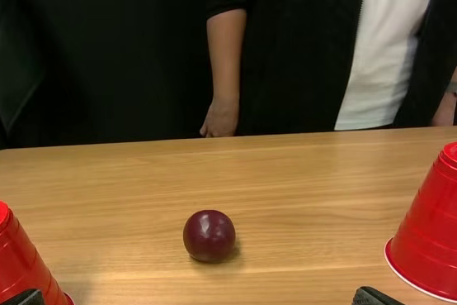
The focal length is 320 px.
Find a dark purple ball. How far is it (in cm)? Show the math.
Pixel: (208, 231)
Endpoints: (183, 235), (235, 235)
Size in the image = 235 - 183 = 52 px
Real size ≈ 5.1 cm
Depth = focal length * real size / size in the image = 320 * 5.1 / 52 = 31.4 cm
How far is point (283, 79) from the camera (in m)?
0.636
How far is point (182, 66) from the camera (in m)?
0.643
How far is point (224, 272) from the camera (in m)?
0.316
